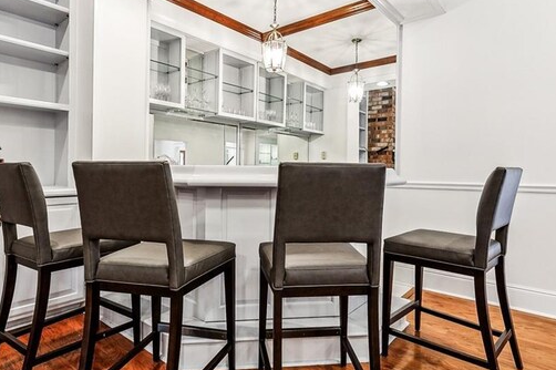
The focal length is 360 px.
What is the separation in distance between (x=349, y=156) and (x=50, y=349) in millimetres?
4309

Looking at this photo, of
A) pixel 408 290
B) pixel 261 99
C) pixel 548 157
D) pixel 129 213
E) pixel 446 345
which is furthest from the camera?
pixel 261 99

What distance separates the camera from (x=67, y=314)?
1848mm

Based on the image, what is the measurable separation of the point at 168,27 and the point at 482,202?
3.05 metres

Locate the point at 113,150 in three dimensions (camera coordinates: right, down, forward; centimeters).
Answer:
(-116, -25, 253)

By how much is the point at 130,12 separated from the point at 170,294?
220 cm

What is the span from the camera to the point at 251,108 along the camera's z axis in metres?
4.32

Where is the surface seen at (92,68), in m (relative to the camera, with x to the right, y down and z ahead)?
(-1.26, -0.80, 2.42)

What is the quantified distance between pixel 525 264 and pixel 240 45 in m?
3.48

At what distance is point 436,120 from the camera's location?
297 cm

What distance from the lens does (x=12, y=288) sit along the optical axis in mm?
1762

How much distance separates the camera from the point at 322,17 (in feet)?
12.5

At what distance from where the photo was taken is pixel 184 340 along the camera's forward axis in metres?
1.80

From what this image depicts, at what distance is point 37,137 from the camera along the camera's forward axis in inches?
107

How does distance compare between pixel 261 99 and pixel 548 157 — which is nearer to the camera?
pixel 548 157

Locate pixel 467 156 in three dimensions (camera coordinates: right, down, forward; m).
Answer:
(1.51, -0.23, 2.83)

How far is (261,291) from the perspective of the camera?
1693 millimetres

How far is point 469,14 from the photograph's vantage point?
9.07ft

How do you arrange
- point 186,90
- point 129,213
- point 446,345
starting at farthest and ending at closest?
point 186,90 > point 446,345 > point 129,213

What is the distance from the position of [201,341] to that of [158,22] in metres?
2.79

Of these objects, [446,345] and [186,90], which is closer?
[446,345]

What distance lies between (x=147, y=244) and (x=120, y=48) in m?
1.64

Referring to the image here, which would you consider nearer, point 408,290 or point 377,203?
point 377,203
